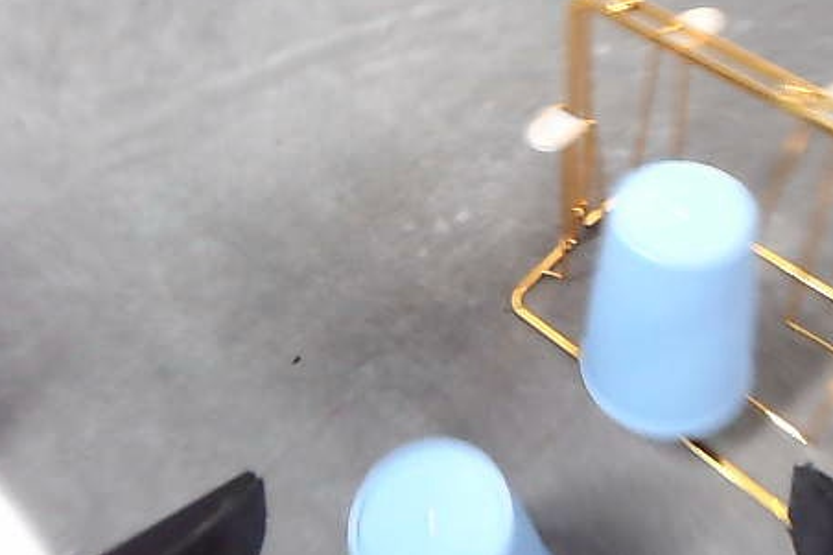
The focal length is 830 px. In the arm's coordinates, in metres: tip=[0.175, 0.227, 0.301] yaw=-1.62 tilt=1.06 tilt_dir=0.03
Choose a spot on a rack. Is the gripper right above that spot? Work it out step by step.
Rack: pixel (808, 117)
Where the gripper would land: below the image
Gap right in the image ≈ 0.093 m
Gap up in the image ≈ 0.202 m
Image right, in the arm's axes = (cos(yaw), sin(yaw)) = (cos(-1.62), sin(-1.62)) = (-0.049, -0.999)
Image up, in the arm's axes = (-sin(yaw), cos(yaw)) = (0.999, -0.049)
Move = gap right * image right + gap up * image up = 0.093 * (-0.049, -0.999) + 0.202 * (0.999, -0.049) = (0.197, -0.103) m
Target = tip + move = (0.175, 0.227) + (0.197, -0.103) = (0.372, 0.124) m
Length of the move = sqrt(0.197^2 + (-0.103)^2) = 0.222 m
Lined up (within 0.02 m)? 0.222 >= 0.02, so no
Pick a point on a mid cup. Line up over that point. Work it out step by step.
Mid cup: pixel (669, 303)
Where the gripper would land: below the image
Gap right in the image ≈ 0.037 m
Gap up in the image ≈ 0.150 m
Image right, in the arm's axes = (cos(yaw), sin(yaw)) = (cos(-1.62), sin(-1.62)) = (-0.049, -0.999)
Image up, in the arm's axes = (-sin(yaw), cos(yaw)) = (0.999, -0.049)
Move = gap right * image right + gap up * image up = 0.037 * (-0.049, -0.999) + 0.150 * (0.999, -0.049) = (0.148, -0.044) m
Target = tip + move = (0.175, 0.227) + (0.148, -0.044) = (0.323, 0.183) m
Length of the move = sqrt(0.148^2 + (-0.044)^2) = 0.154 m
Lined up to begin with (within 0.02 m)? 0.154 >= 0.02, so no
